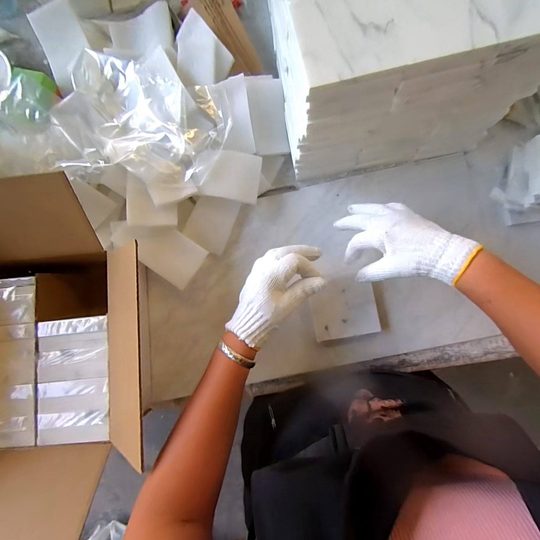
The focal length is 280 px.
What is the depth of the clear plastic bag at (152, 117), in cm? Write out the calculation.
Edges: (53, 109), (222, 147)
Actual span ≈ 28.3 cm
Apparent span = √((222 − 53)² + (147 − 109)²) = 173 px
Distance = focal length × actual span / apparent span = 280 × 28.3 / 173 = 45.8 cm
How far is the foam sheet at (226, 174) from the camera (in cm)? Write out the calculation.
Edges: (199, 187), (257, 198)
Actual span ≈ 9.5 cm
Apparent span = √((257 − 199)² + (198 − 187)²) = 59 px
Distance = focal length × actual span / apparent span = 280 × 9.5 / 59 = 45.1 cm
